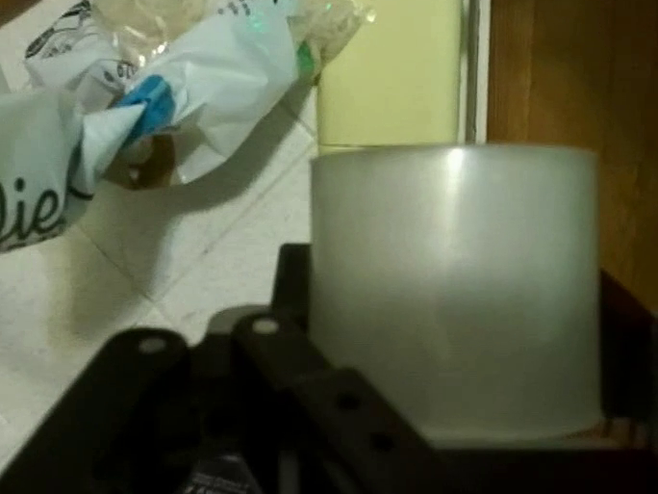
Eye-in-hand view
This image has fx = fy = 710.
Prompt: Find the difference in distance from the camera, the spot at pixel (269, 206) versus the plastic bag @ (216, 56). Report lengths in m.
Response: 0.075

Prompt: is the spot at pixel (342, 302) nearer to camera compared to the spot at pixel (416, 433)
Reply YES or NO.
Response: NO.

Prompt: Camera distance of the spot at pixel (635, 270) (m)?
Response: 1.166

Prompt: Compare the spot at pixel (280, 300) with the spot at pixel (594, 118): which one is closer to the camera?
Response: spot at pixel (280, 300)

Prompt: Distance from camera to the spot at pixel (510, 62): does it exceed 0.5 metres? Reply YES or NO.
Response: YES.

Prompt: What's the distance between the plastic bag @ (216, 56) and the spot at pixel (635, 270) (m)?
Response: 1.084

